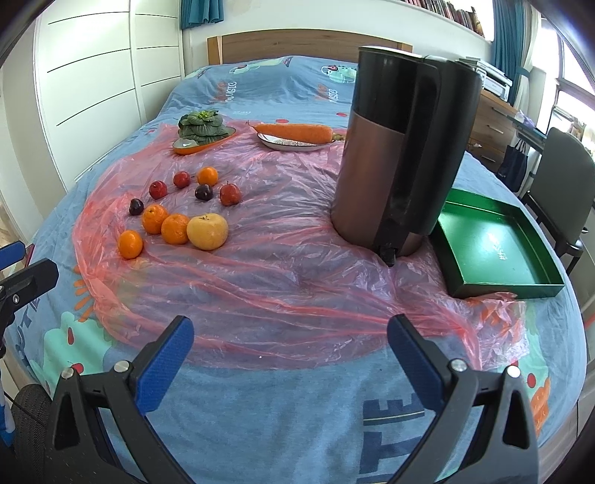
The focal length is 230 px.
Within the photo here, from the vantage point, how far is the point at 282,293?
22.9 cm

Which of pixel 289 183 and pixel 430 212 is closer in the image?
pixel 430 212

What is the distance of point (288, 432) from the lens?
0.142m

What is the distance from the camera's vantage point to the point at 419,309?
0.671 ft

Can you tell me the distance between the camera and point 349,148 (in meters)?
0.239

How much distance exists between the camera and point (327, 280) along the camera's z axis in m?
0.235

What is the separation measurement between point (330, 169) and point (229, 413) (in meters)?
0.386

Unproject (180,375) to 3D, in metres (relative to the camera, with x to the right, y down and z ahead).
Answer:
(-0.100, 0.114, 0.168)

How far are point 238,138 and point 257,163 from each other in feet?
0.477

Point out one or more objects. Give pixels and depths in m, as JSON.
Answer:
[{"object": "kettle", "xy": [402, 149], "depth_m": 0.179}]

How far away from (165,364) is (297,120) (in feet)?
2.450

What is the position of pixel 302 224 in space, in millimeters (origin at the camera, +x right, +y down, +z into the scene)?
(15, -34, 302)

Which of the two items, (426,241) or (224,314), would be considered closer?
(224,314)

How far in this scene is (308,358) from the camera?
0.183 metres

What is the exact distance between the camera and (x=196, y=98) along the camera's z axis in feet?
3.161

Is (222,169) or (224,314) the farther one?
(222,169)

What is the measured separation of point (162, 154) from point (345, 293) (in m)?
0.546

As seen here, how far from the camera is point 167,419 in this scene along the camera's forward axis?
0.453 feet
